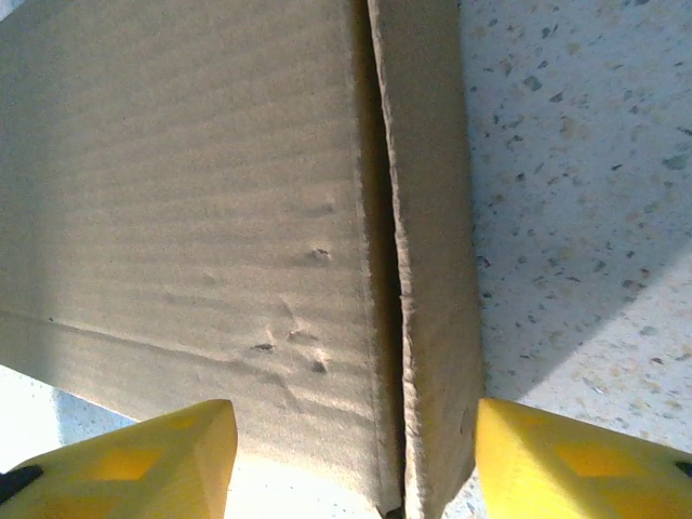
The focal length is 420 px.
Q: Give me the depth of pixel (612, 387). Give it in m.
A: 0.118 m.
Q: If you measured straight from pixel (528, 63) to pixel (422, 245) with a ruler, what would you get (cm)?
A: 6.1 cm.
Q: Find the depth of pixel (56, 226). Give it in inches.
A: 8.6 in.
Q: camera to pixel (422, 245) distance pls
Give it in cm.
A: 10.2 cm.
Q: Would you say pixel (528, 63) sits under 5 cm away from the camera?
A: Nope.
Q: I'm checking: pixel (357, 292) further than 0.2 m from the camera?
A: Nope.
